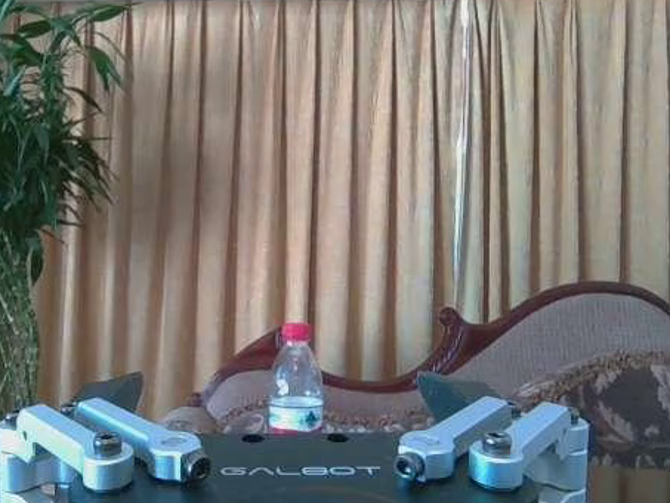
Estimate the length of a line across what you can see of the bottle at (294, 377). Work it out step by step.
Real size ≈ 5.5 cm
Opposite edges: (274, 377), (321, 377)
Apparent size = 321 − 274 = 47 px
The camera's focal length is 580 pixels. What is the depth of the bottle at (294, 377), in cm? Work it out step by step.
Distance = focal length × real size / apparent size = 580 × 5.5 / 47 = 67.9 cm
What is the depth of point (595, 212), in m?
2.536
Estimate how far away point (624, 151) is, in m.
2.549
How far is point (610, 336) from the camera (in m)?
1.892
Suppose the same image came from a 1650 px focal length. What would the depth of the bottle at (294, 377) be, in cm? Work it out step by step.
Distance = focal length × real size / apparent size = 1650 × 5.5 / 47 = 193.1 cm
